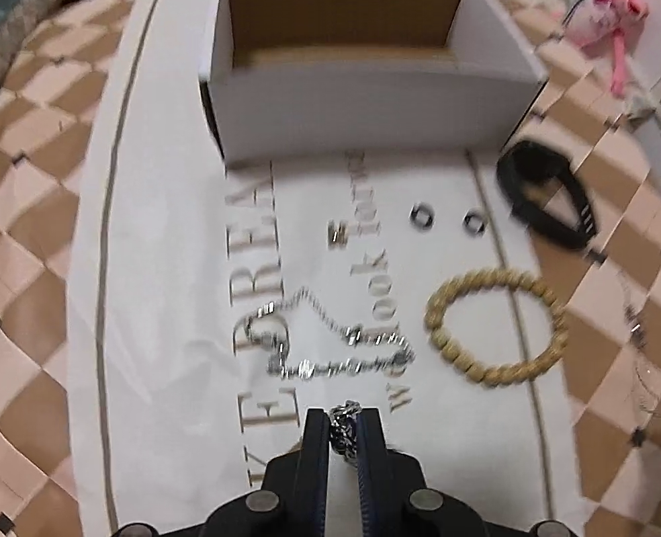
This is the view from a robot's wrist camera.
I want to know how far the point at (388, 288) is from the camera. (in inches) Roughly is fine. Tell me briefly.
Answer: From the lens, the point at (388, 288) is about 8 inches away.
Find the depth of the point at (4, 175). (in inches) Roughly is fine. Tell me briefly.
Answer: From the viewpoint of this photo, the point at (4, 175) is 9 inches away.
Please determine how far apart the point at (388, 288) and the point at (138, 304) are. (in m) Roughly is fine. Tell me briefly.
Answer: The Euclidean distance from the point at (388, 288) to the point at (138, 304) measures 0.13 metres.
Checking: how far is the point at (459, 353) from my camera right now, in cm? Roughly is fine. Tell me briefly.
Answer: Along the camera's viewing axis, the point at (459, 353) is 20 centimetres out.
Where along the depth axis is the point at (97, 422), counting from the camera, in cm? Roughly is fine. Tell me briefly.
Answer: From the viewpoint of this photo, the point at (97, 422) is 18 centimetres away.
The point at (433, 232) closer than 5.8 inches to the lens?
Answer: no
